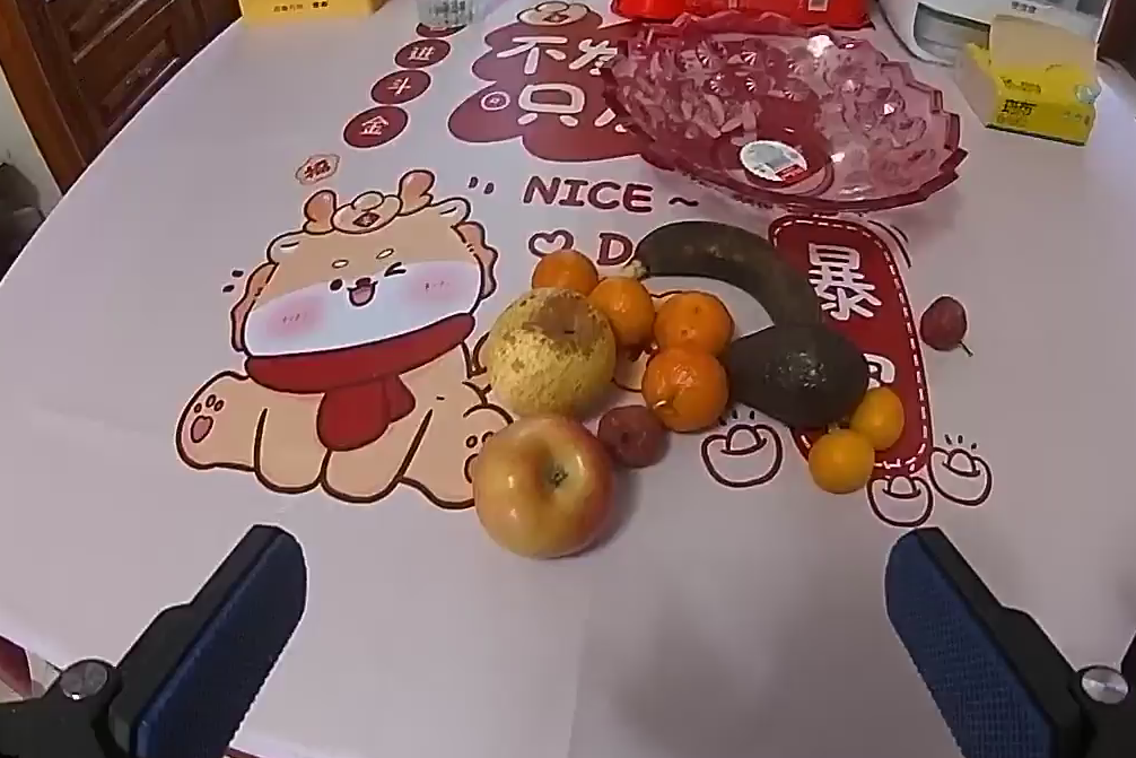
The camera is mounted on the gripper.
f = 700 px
(1) If a push sent the red apple sliding away from the dark avocado, which direction would it head from the camera's viewpoint, left or right?
Solution: left
(2) Scanning this photo from top to bottom, which of the red apple or the yellow pear do you reach last?
Solution: the red apple
(3) A hand reaching in from which edge of the photo is more likely to knock the dark avocado, right or left?
Solution: right
(4) In a left-right mirrored copy of the photo, which side of the dark curved fruit located at (734, 267) is the yellow pear on, right or left?
Solution: right
(5) Putting the red apple and the dark curved fruit located at (734, 267) in a lunchbox without changing their sideways order in the image, on which side does the dark curved fruit located at (734, 267) end up: left or right?
Solution: right
